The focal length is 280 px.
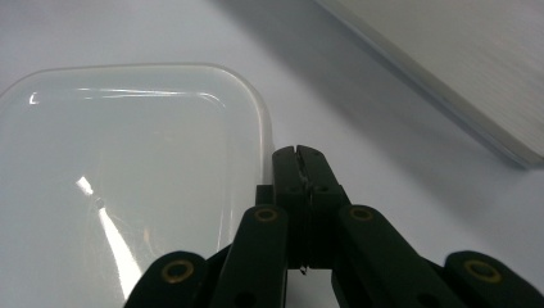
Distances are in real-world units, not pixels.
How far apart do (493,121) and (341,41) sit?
0.092 m

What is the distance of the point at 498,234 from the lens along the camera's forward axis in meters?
0.138

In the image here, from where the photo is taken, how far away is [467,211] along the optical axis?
0.467ft

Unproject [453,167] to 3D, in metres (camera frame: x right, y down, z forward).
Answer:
(0.098, 0.007, 0.148)

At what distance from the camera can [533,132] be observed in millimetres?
132

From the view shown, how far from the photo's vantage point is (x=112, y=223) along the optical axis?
166mm

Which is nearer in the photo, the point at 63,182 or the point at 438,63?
the point at 438,63

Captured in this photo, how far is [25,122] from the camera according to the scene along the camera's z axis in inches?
7.51

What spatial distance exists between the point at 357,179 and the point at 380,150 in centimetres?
2.1

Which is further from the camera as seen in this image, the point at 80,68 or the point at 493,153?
the point at 80,68

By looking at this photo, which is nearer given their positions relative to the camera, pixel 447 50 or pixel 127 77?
pixel 447 50

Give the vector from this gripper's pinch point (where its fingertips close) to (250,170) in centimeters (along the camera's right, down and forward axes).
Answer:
(-2.1, 0.1, 5.2)

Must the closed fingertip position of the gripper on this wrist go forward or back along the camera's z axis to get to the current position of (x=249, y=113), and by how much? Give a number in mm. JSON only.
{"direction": "forward", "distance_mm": 59}

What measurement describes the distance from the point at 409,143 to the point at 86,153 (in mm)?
199

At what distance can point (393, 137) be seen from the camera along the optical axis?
156 millimetres

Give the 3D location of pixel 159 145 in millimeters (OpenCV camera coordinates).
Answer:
(-69, -6, 173)

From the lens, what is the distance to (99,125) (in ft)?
0.604

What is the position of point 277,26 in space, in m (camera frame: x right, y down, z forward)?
(0.005, -0.084, 0.182)

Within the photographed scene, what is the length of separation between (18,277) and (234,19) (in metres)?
0.208

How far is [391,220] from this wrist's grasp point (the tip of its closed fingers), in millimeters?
70

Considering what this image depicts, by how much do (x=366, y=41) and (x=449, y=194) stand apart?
9.9cm

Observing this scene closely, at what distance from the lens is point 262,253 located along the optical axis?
0.059 m

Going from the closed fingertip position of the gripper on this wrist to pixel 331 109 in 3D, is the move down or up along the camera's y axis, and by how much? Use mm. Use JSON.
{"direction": "up", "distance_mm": 35}

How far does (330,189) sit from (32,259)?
0.191m

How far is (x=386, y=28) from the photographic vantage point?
0.511 feet
